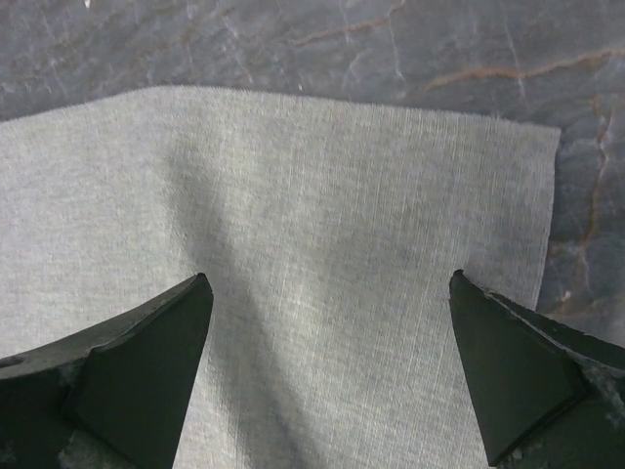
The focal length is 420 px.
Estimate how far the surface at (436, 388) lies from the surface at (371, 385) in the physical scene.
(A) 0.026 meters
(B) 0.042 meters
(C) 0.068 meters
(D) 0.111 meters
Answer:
(A) 0.026 meters
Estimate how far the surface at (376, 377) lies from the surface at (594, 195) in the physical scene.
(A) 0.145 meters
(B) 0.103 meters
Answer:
(B) 0.103 meters
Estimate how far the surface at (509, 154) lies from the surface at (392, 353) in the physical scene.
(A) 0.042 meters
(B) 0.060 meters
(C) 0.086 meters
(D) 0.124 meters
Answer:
(C) 0.086 meters
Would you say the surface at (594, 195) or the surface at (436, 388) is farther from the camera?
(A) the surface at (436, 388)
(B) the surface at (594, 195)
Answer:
(A) the surface at (436, 388)
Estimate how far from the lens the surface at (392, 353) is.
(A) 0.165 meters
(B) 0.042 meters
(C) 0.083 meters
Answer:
(A) 0.165 meters
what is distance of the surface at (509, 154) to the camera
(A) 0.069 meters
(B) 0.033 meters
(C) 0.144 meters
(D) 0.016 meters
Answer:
(C) 0.144 meters
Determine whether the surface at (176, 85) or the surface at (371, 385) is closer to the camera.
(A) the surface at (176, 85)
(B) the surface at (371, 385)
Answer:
(B) the surface at (371, 385)
